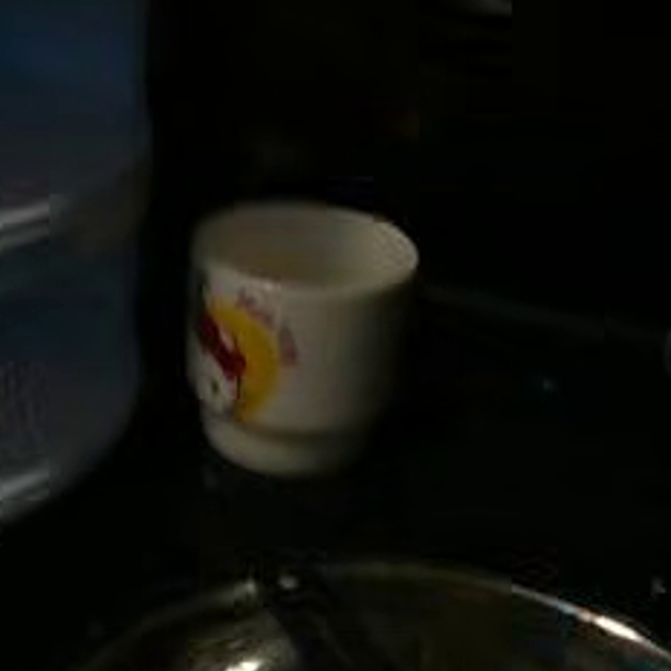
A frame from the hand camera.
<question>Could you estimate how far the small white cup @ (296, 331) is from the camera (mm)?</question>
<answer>427 millimetres</answer>
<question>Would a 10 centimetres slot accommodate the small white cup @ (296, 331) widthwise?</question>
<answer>yes</answer>
